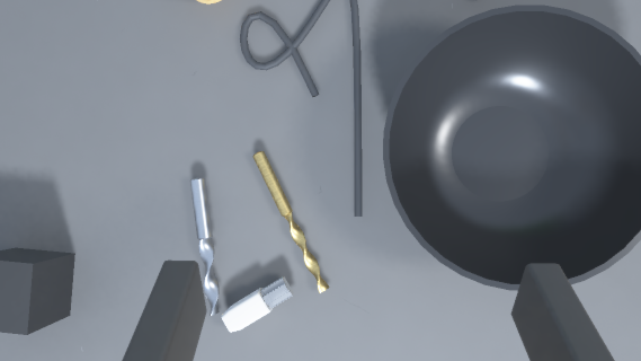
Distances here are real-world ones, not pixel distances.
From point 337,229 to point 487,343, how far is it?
0.108 m

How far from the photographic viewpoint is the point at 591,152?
0.846 feet

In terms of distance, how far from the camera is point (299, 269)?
0.933 ft

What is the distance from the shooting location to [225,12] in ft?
0.948

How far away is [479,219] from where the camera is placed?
26.9 cm

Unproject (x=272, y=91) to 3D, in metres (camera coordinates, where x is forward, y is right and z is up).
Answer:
(0.286, -0.028, 0.052)

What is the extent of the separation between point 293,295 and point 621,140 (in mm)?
196

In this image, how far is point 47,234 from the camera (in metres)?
0.297

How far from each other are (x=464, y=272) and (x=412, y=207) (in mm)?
41

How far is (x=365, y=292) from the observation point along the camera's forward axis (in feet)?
0.922

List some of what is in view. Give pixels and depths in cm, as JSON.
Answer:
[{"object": "cube", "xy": [20, 290], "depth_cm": 25.9}, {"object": "plug", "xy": [256, 305], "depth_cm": 27.2}, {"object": "bowl", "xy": [528, 146], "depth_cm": 27.0}]

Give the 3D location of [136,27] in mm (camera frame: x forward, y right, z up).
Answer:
(293, -110, 92)

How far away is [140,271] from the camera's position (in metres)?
0.292

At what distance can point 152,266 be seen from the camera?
292 mm

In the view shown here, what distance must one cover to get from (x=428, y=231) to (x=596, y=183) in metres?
0.096
